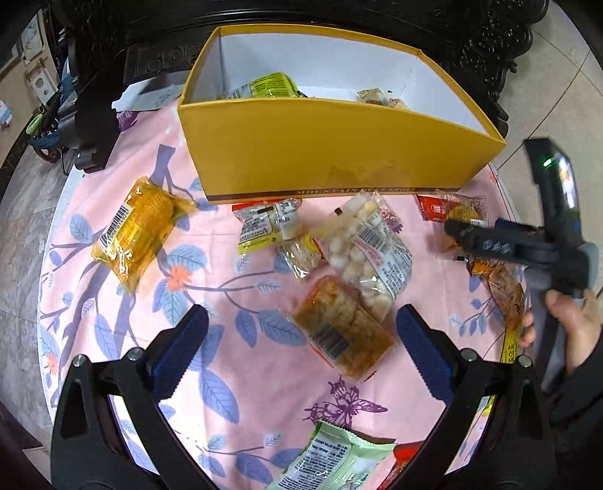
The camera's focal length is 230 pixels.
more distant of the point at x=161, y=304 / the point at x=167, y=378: the point at x=161, y=304
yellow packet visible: true
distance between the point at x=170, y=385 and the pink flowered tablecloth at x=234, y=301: 0.124 m
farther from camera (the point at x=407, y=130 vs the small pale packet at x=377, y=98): the small pale packet at x=377, y=98
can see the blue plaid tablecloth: false
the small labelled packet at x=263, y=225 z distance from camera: 0.181 m
